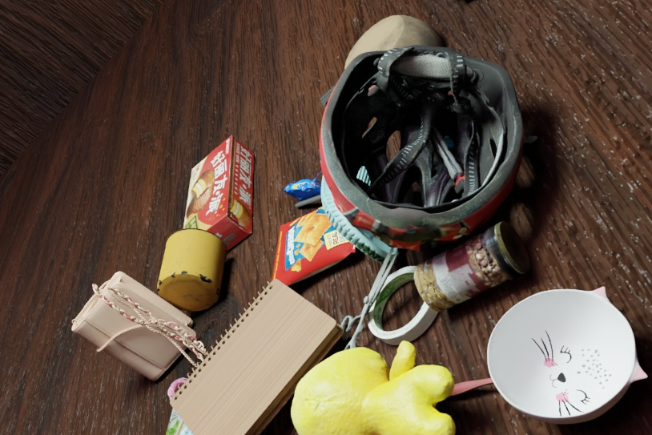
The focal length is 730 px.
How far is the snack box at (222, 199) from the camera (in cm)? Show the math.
Edge pixels: (232, 135), (218, 237)
True size across the view ≈ 18.0 cm
Size in the image = √((232 − 218)² + (237 − 135)²) = 103 px
Distance from the camera = focal length × true size ÷ size in the image = 730 × 18.0 ÷ 103 = 127.6 cm
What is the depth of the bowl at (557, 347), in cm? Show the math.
Edge pixels: (488, 373), (645, 374)
True size across the view ≈ 12.9 cm
Size in the image = √((645 − 488)² + (374 − 373)²) = 157 px
Distance from the camera = focal length × true size ÷ size in the image = 730 × 12.9 ÷ 157 = 60.0 cm
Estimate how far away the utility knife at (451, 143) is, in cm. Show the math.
Edge pixels: (444, 142), (537, 140)
True size across the view ≈ 11.2 cm
Size in the image = √((537 − 444)² + (142 − 140)²) = 93 px
Distance from the camera = focal length × true size ÷ size in the image = 730 × 11.2 ÷ 93 = 87.9 cm
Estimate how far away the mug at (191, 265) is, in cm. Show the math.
Edge pixels: (191, 228), (191, 312)
True size across the view ≈ 13.2 cm
Size in the image = 312 − 228 = 84 px
Distance from the camera = focal length × true size ÷ size in the image = 730 × 13.2 ÷ 84 = 114.7 cm
